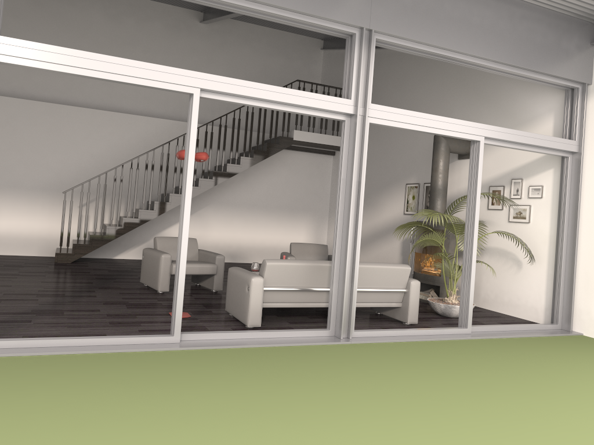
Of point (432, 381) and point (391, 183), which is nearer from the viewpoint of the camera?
point (432, 381)

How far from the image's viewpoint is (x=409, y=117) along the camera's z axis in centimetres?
532

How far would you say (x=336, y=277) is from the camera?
5087 mm

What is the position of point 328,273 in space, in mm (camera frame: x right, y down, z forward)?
(334, 760, 5532)

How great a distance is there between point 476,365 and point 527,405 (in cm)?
93

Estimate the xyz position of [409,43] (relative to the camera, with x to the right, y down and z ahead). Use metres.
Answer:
(1.16, -1.64, 5.31)

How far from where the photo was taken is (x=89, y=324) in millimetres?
4877

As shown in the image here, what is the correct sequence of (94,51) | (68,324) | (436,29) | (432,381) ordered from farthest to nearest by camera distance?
(94,51), (436,29), (68,324), (432,381)

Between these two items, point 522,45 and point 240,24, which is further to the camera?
point 240,24

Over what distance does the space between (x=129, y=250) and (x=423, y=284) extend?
600 centimetres

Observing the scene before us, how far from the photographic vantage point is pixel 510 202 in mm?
7383

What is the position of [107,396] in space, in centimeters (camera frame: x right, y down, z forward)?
(-116, 118, 314)

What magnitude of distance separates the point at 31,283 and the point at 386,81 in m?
7.48

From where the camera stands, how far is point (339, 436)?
2.82 metres

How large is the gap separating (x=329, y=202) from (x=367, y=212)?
5.89 ft

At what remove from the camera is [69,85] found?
36.4 feet

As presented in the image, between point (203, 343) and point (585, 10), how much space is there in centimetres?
549

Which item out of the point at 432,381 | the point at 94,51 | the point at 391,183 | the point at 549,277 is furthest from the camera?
the point at 94,51

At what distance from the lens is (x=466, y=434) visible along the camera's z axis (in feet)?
9.72

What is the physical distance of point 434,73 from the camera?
922 cm

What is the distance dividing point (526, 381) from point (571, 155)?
344 centimetres

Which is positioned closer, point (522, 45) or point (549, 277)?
point (522, 45)

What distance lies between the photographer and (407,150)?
977cm
